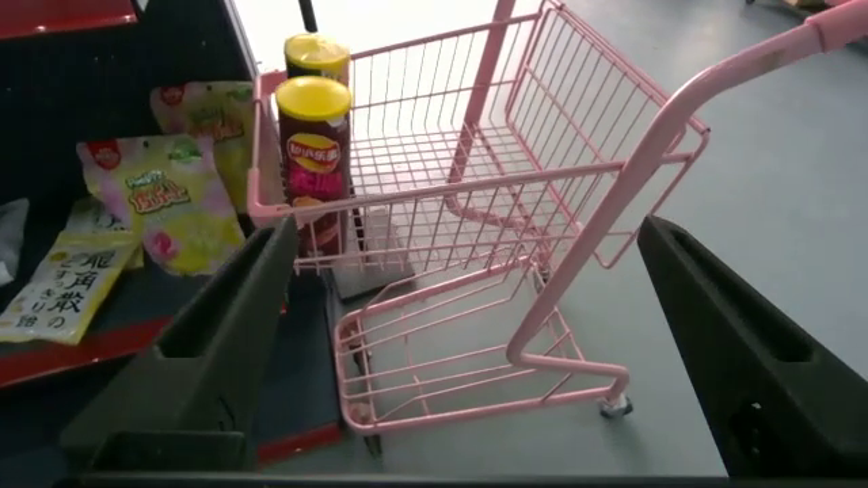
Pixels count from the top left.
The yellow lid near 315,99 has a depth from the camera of 39.8 cm.
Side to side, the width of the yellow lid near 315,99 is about 6.5 cm.
